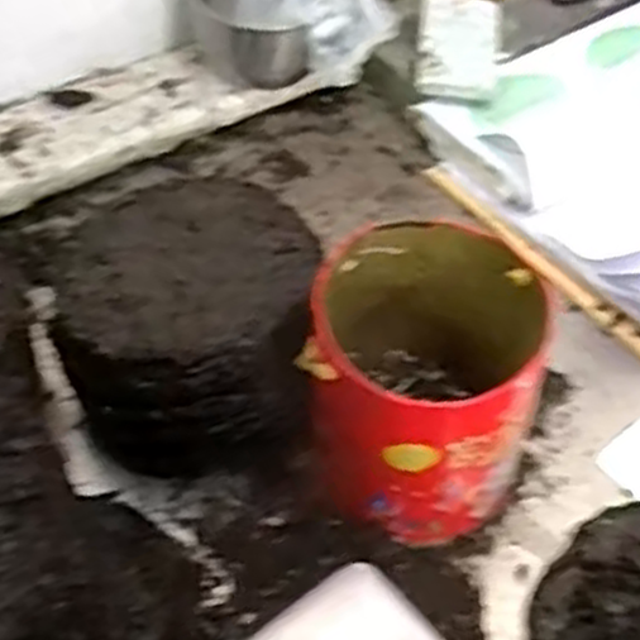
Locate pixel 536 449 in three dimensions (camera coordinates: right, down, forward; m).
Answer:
(0.178, 0.107, 0.811)

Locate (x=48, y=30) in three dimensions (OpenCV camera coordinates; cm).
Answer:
(-25.3, -27.1, 99.6)

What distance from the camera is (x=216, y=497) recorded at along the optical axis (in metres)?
0.786

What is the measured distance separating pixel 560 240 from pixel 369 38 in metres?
0.277

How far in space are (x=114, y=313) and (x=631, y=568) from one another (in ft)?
1.371

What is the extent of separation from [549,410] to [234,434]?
10.74 inches

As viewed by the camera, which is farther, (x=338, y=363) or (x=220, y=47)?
(x=220, y=47)

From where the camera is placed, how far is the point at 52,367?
89.1 centimetres

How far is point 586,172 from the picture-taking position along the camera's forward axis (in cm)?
100.6

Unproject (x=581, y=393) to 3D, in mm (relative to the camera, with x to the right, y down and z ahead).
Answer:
(228, 64, 860)

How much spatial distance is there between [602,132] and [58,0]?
1.795ft

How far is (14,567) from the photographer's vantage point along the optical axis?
505mm

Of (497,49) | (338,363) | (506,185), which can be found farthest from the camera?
(497,49)

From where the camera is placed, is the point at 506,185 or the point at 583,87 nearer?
the point at 506,185

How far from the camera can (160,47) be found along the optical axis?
1087 millimetres

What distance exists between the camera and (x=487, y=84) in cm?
105.6

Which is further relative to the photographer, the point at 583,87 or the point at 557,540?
the point at 583,87

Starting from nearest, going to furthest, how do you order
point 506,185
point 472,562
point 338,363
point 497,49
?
point 338,363 → point 472,562 → point 506,185 → point 497,49

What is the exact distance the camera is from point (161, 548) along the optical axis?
69.8 cm

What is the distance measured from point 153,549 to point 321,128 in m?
0.536

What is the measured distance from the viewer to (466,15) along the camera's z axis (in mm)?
1079

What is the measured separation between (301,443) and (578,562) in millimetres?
233

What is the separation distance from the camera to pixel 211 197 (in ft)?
2.701
